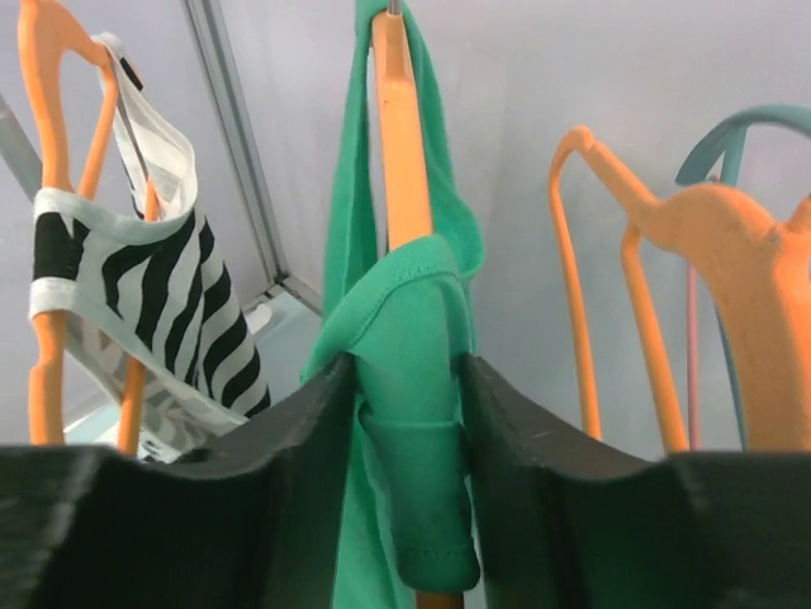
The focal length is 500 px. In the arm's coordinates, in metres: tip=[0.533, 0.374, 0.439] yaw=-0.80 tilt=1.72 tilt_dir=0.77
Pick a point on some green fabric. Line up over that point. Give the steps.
Green fabric: pixel (398, 307)
Where the gripper would land: (407, 363)
Error right in the image ≈ -0.001 m
Error up in the image ≈ -0.001 m
Image right, in the arm's axes = (cos(yaw), sin(yaw)) = (cos(-0.80), sin(-0.80)) = (0.697, -0.717)
Image up, in the arm's axes = (-sin(yaw), cos(yaw)) = (0.717, 0.697)
Move = error right × image right + error up × image up = -0.001 × (0.697, -0.717) + (-0.001) × (0.717, 0.697) = (-0.001, 0.000) m
Goal = tip + move = (0.533, 0.374) + (-0.001, 0.000) = (0.532, 0.374) m
Distance to move = √((-0.001)² + 0.000²) = 0.001 m
Lined up to begin with (within 0.02 m)? 0.001 < 0.02, so yes
